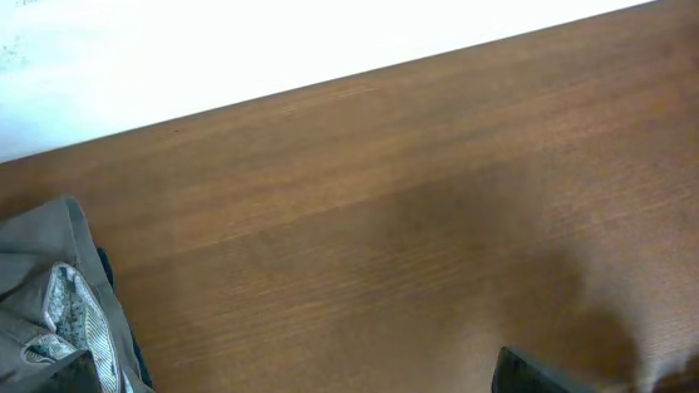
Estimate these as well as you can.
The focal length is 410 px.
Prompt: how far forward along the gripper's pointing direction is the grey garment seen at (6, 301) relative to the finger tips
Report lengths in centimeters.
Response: ~17.2 centimeters

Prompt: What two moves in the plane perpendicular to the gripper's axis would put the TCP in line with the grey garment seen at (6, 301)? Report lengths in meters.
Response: left: 0.216 meters, then down: 0.109 meters

